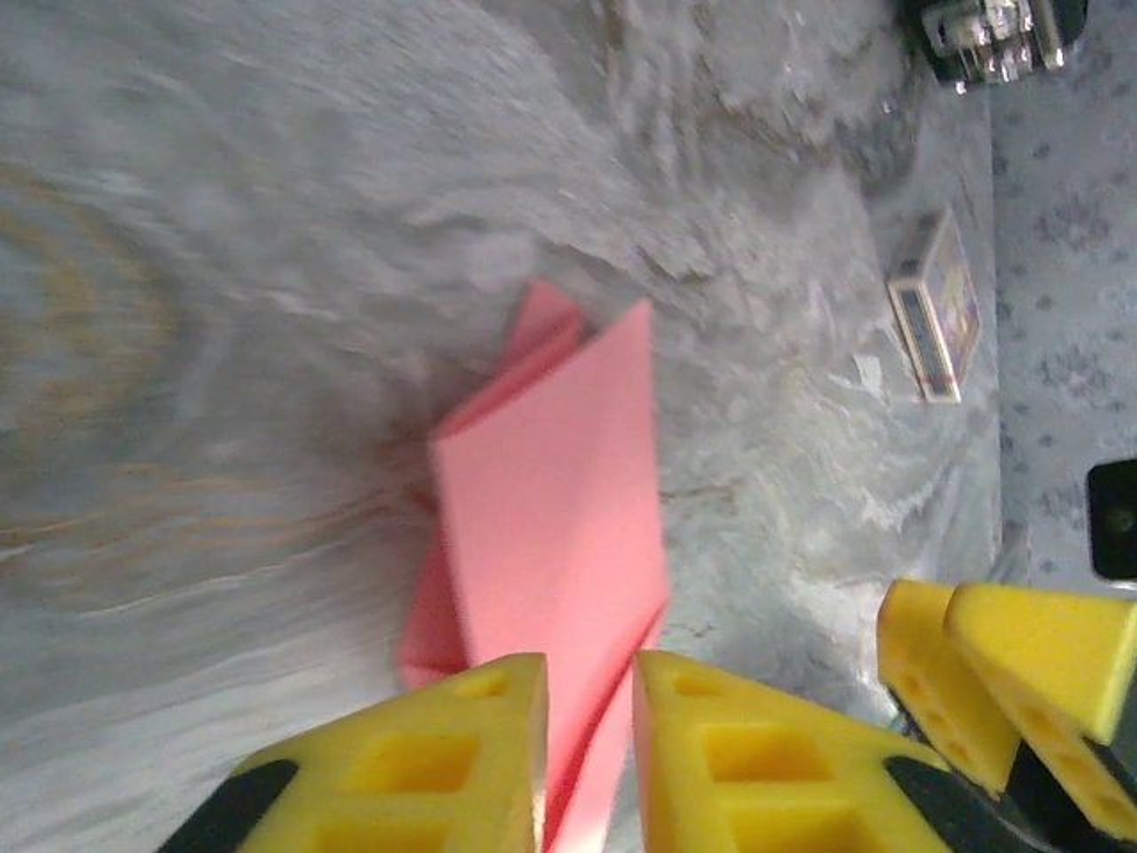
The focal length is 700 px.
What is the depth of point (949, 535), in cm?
44.7
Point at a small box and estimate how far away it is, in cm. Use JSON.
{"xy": [930, 285], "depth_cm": 34.6}
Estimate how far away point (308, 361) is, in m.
0.141
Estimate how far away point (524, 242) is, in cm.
18.1
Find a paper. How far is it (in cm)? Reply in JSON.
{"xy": [546, 564], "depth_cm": 17.2}
